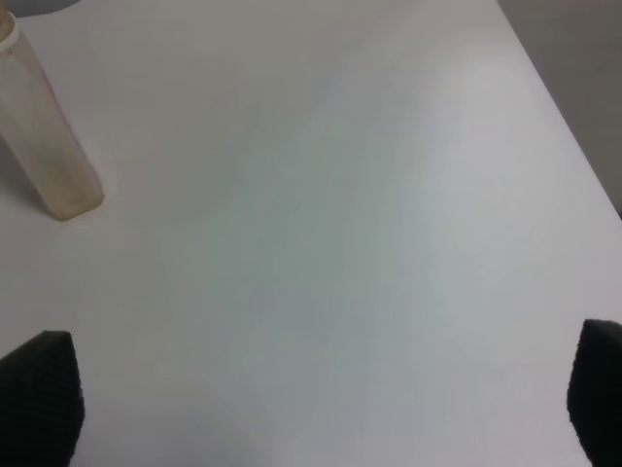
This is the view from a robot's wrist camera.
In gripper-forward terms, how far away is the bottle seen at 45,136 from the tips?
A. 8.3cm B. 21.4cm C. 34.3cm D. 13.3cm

C

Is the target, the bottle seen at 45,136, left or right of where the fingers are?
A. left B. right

A

